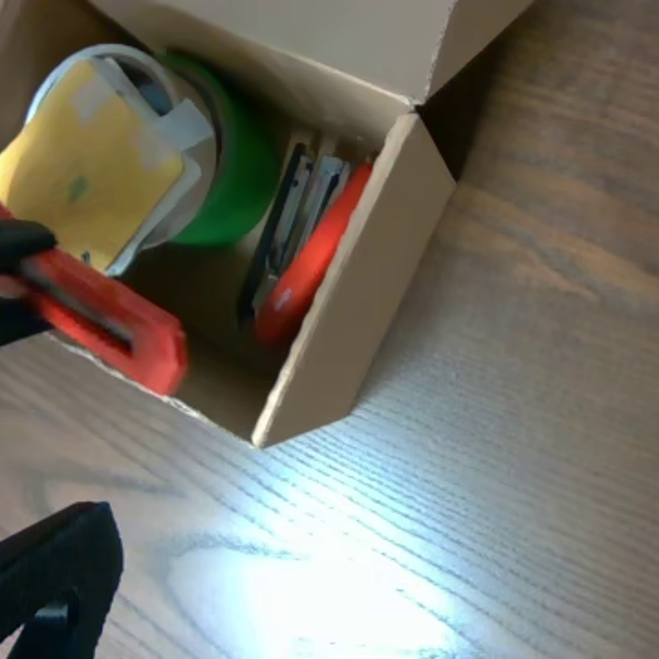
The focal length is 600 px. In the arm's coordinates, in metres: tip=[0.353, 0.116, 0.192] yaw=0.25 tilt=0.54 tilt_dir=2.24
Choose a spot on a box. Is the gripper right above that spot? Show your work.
Box: pixel (346, 61)
Going straight down, the gripper lands at: (494, 423)
Offset right in the picture: about -0.042 m
Offset up in the picture: about 0.134 m
Picture right, in the arm's axes = (cos(yaw), sin(yaw)) = (cos(0.25), sin(0.25)) = (0.969, 0.247)
Picture up, in the arm's axes = (-sin(yaw), cos(yaw)) = (-0.247, 0.969)
Move = offset right * picture right + offset up * picture up = -0.042 * (0.969, 0.247) + 0.134 * (-0.247, 0.969) = (-0.074, 0.119) m
New position = tip + move = (0.353, 0.116) + (-0.074, 0.119) = (0.279, 0.235) m
Distance to move = sqrt((-0.074)^2 + 0.119^2) = 0.140 m
Lined up (within 0.02 m)? 0.140 >= 0.02, so no
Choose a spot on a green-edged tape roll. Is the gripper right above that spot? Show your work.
Green-edged tape roll: pixel (240, 198)
Going straight down, the gripper lands at: (494, 423)
Offset right in the picture: about -0.119 m
Offset up in the picture: about 0.109 m
Picture right, in the arm's axes = (cos(yaw), sin(yaw)) = (cos(0.25), sin(0.25)) = (0.969, 0.247)
Picture up, in the arm's axes = (-sin(yaw), cos(yaw)) = (-0.247, 0.969)
Move = offset right * picture right + offset up * picture up = -0.119 * (0.969, 0.247) + 0.109 * (-0.247, 0.969) = (-0.142, 0.076) m
New position = tip + move = (0.353, 0.116) + (-0.142, 0.076) = (0.211, 0.192) m
Distance to move = sqrt((-0.142)^2 + 0.076^2) = 0.161 m
Lined up (within 0.02 m)? 0.161 >= 0.02, so no
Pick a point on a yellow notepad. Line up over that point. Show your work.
Yellow notepad: pixel (81, 176)
Going straight down, the gripper lands at: (494, 423)
Offset right in the picture: about -0.152 m
Offset up in the picture: about 0.101 m
Picture right, in the arm's axes = (cos(yaw), sin(yaw)) = (cos(0.25), sin(0.25)) = (0.969, 0.247)
Picture up, in the arm's axes = (-sin(yaw), cos(yaw)) = (-0.247, 0.969)
Move = offset right * picture right + offset up * picture up = -0.152 * (0.969, 0.247) + 0.101 * (-0.247, 0.969) = (-0.172, 0.060) m
New position = tip + move = (0.353, 0.116) + (-0.172, 0.060) = (0.181, 0.176) m
Distance to move = sqrt((-0.172)^2 + 0.060^2) = 0.182 m
Lined up to begin with (within 0.02 m)? 0.182 >= 0.02, so no
